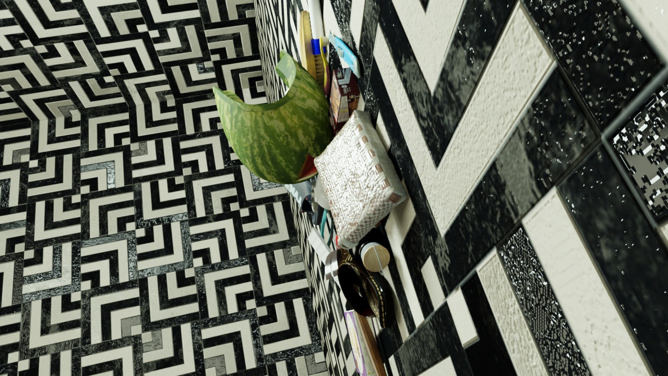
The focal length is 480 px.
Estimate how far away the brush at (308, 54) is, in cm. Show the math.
Opposite edges: (303, 10), (322, 88)
True size across the line of sight ~ 17.0 cm
Size in pixels = sqrt((322 - 303)**2 + (88 - 10)**2) = 80 px
Depth = focal length * true size / size in pixels = 480 * 17.0 / 80 = 102.0 cm
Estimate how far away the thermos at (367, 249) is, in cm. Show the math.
Opposite edges: (356, 263), (386, 236)
True size across the line of sight ~ 6.9 cm
Size in pixels = sqrt((386 - 356)**2 + (263 - 236)**2) = 40 px
Depth = focal length * true size / size in pixels = 480 * 6.9 / 40 = 82.8 cm
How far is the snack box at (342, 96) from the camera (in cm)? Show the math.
Opposite edges: (335, 68), (338, 131)
True size across the line of sight ~ 10.9 cm
Size in pixels = sqrt((338 - 335)**2 + (131 - 68)**2) = 63 px
Depth = focal length * true size / size in pixels = 480 * 10.9 / 63 = 83.0 cm
